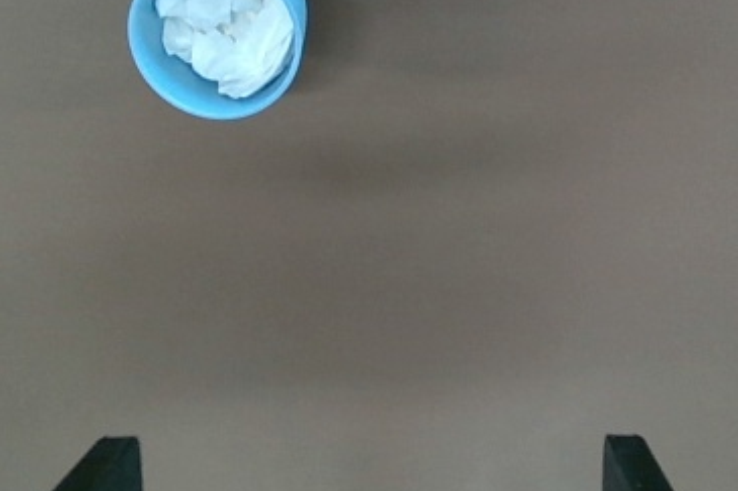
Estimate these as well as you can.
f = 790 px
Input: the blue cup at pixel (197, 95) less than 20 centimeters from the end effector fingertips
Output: No.
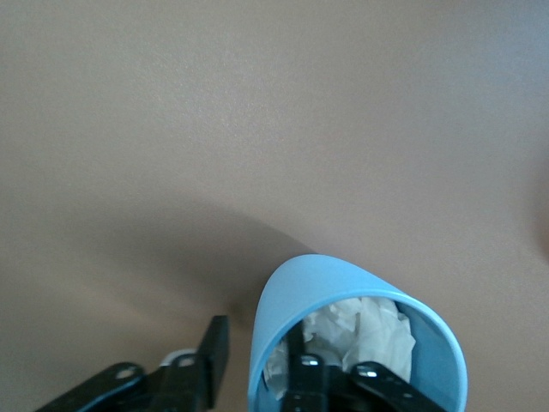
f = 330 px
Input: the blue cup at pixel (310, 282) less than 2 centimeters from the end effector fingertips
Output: No.
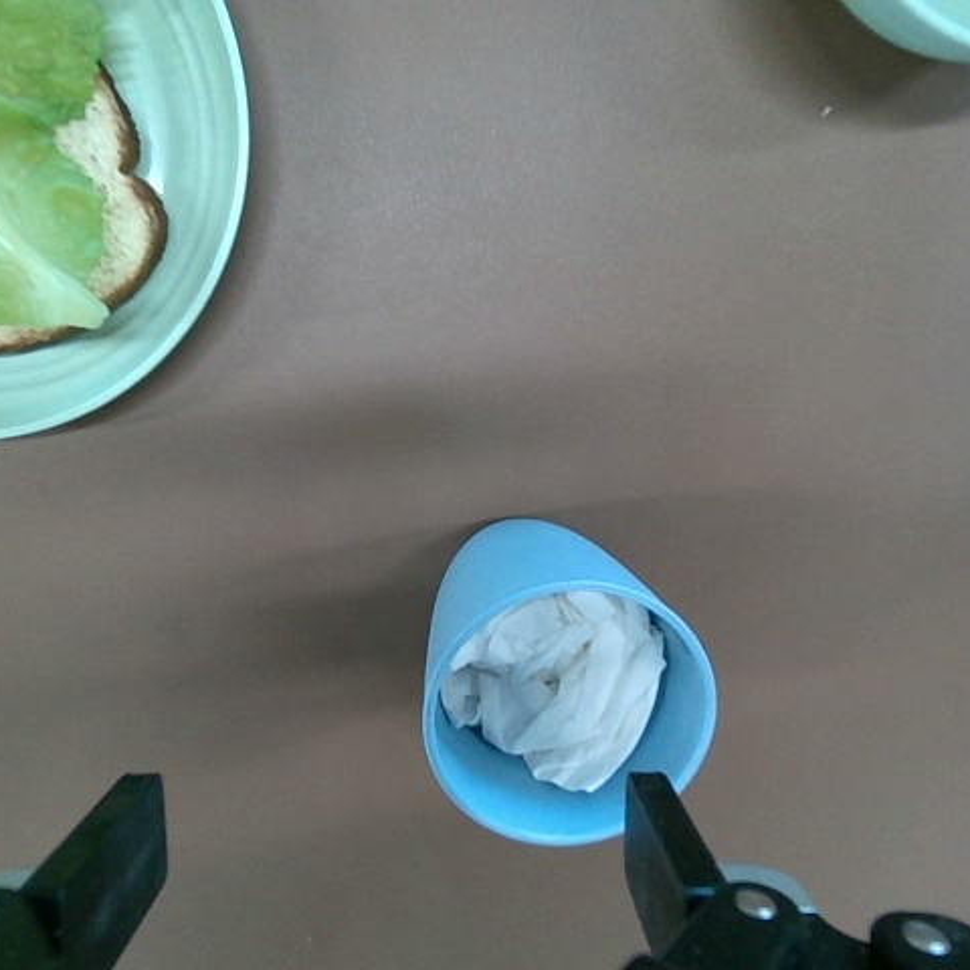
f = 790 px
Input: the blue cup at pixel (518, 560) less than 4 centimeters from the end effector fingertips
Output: No.
